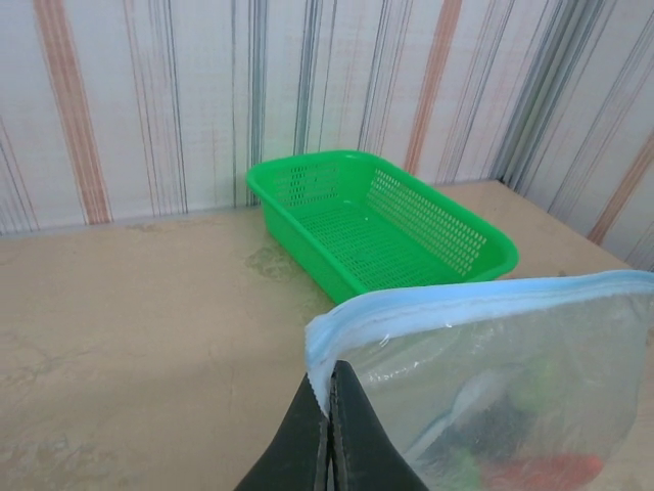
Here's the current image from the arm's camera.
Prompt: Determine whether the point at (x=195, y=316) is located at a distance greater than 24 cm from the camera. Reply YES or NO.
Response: YES

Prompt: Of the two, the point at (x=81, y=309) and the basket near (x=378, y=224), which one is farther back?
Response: the basket near (x=378, y=224)

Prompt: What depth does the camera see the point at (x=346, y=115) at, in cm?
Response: 73.8 cm

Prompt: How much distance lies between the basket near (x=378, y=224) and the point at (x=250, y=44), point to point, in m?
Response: 0.357 m

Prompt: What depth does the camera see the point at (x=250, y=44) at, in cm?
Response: 60.0 cm

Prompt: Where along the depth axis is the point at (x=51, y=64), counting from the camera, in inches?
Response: 20.2 in

